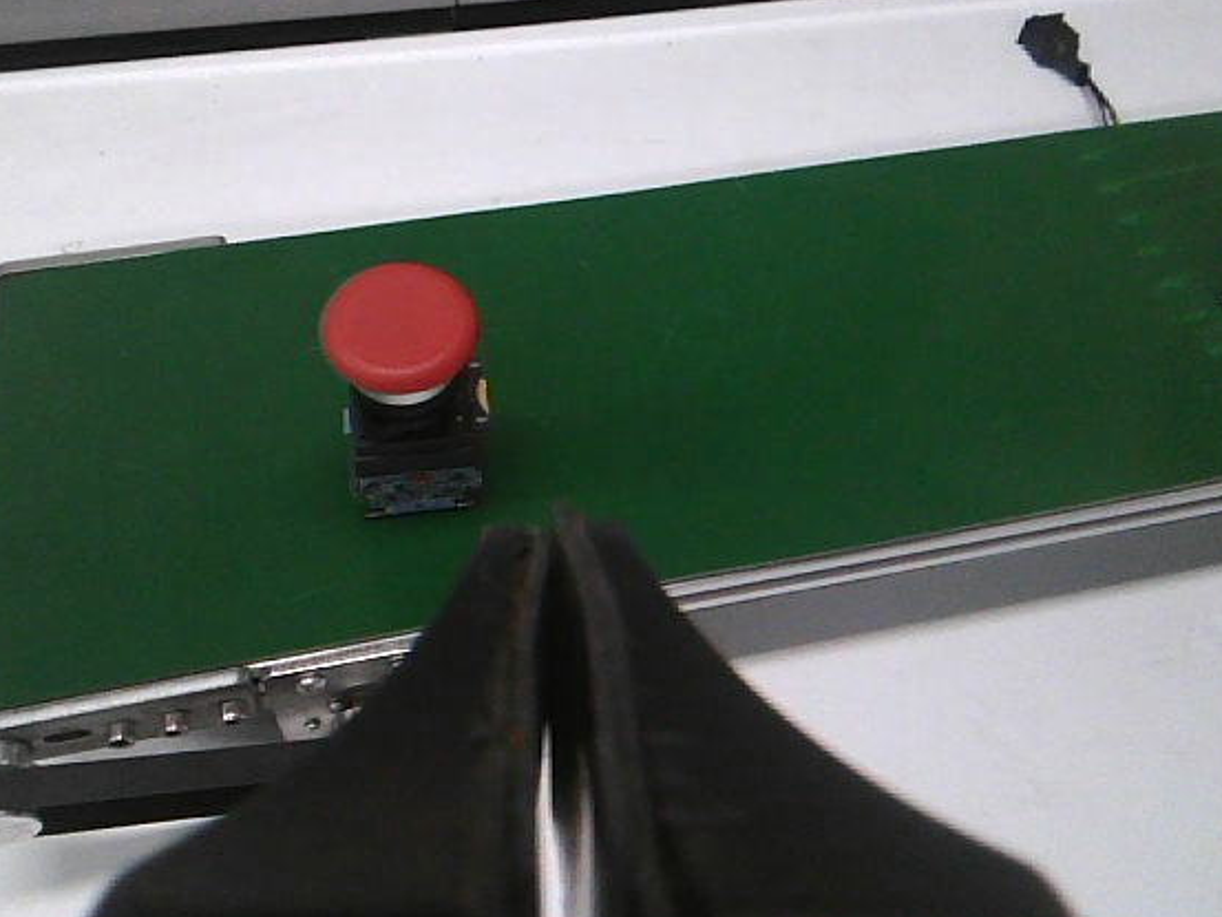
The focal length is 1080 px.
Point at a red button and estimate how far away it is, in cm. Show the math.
Location: (401, 332)
Edges: (349, 381), (452, 278)
Size in pixels = sqrt((452 - 349)**2 + (381 - 278)**2) = 146 px
Actual size ~ 3.7 cm
Distance = focal length * actual size / size in pixels = 1080 * 3.7 / 146 = 27.4 cm
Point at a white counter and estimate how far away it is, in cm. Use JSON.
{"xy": [496, 111], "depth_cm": 51.0}
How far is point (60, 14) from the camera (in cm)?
50.3
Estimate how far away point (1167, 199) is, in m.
0.395
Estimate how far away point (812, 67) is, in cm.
53.4
